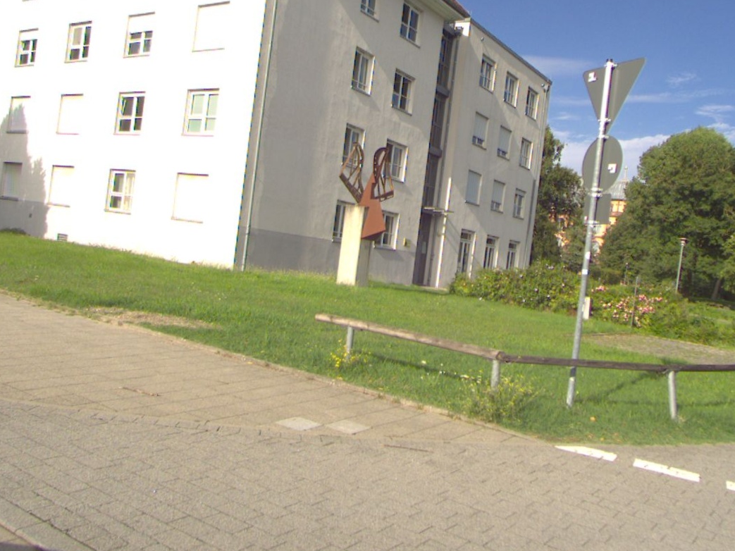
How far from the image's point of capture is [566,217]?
7400 cm

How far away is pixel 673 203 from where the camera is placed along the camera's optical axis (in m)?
68.3

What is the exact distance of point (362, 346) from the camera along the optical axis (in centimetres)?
994

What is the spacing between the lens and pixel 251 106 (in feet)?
69.6

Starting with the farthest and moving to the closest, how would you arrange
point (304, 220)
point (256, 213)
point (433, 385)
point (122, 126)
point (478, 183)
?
1. point (478, 183)
2. point (122, 126)
3. point (304, 220)
4. point (256, 213)
5. point (433, 385)

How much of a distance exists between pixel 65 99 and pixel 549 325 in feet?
67.0

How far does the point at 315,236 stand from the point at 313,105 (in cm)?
431

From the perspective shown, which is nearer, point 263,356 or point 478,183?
point 263,356

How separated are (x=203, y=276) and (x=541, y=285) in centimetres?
1277

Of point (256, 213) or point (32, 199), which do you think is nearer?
point (256, 213)

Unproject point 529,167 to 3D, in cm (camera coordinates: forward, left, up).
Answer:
(3905, -916, 589)

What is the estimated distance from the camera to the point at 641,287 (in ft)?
90.2

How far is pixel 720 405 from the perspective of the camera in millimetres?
9275

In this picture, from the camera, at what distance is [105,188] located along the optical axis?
995 inches

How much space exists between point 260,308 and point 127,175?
1434 centimetres

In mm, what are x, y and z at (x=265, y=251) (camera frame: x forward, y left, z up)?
(22323, 3277, 751)

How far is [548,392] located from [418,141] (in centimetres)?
2275

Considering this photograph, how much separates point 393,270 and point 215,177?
30.6 feet

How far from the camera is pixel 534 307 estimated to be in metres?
25.5

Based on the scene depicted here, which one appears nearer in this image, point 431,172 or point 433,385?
point 433,385

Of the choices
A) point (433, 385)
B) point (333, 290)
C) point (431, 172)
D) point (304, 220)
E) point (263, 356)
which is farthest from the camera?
point (431, 172)

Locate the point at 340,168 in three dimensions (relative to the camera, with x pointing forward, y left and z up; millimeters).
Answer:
(25004, 957, 3737)

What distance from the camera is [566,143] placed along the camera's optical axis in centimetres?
7164
